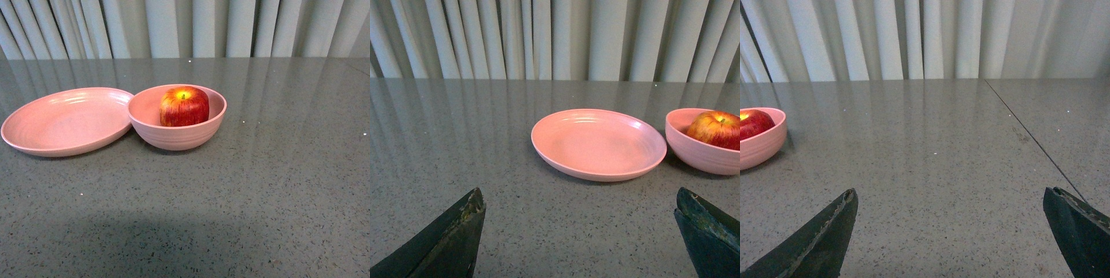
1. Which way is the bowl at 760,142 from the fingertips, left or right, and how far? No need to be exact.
22 centimeters left.
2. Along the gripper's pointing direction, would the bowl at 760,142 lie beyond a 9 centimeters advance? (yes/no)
Yes.
